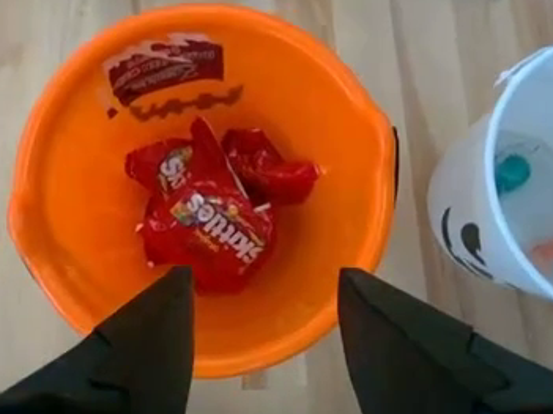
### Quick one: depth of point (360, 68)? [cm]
37.7

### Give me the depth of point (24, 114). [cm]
34.4

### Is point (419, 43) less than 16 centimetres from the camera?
No.

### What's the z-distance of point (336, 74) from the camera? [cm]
23.4

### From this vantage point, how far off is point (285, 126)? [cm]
30.0

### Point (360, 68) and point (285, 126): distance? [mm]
109

